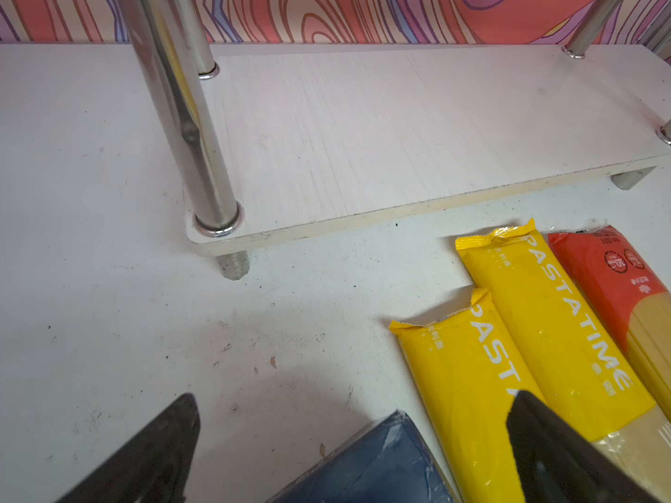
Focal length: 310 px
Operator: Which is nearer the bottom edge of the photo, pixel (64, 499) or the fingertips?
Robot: pixel (64, 499)
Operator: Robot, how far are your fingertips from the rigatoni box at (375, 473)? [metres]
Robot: 0.065 meters
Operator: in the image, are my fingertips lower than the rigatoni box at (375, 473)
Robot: no
